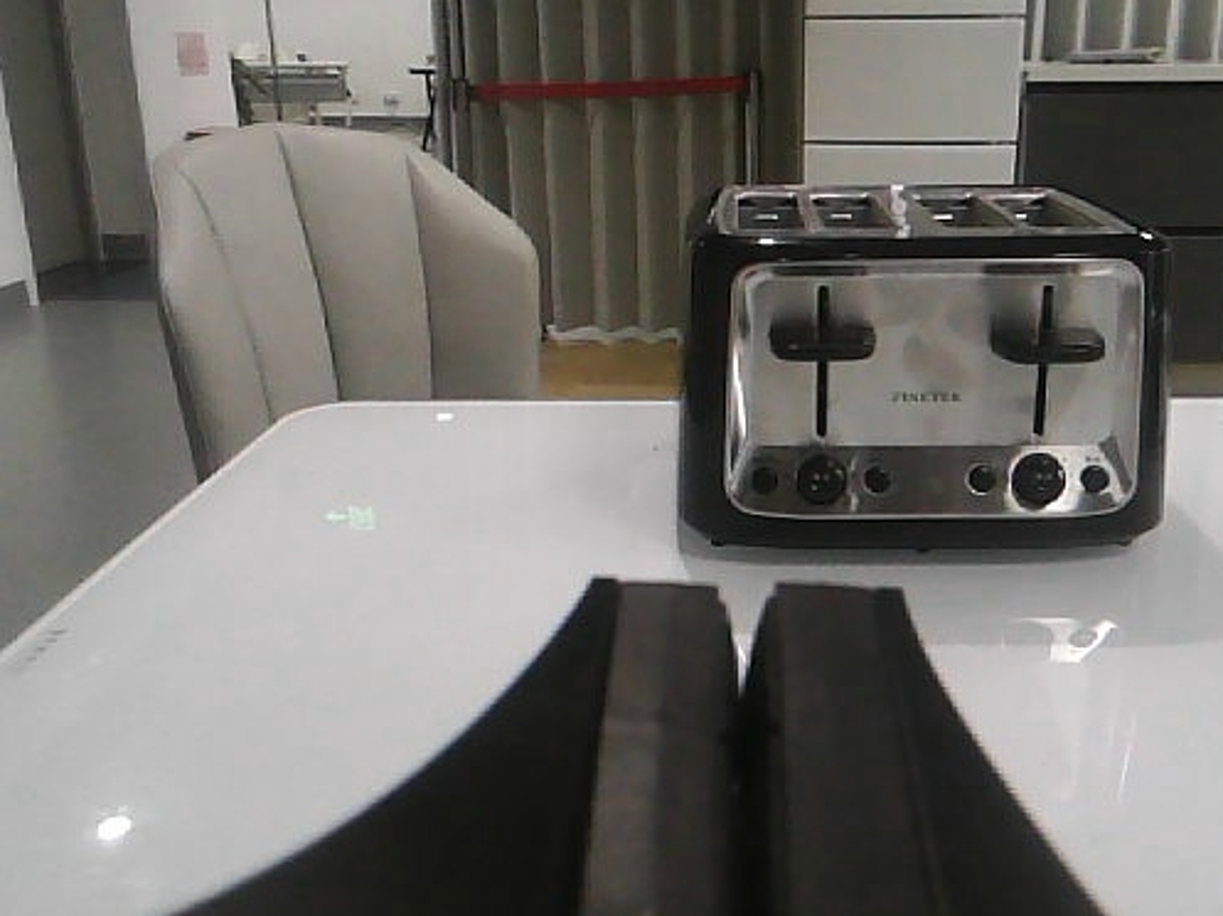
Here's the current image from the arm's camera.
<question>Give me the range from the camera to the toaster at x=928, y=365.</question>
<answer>It's roughly 63 cm from the lens.</answer>
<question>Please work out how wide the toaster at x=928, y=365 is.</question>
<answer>Close to 25 cm.</answer>
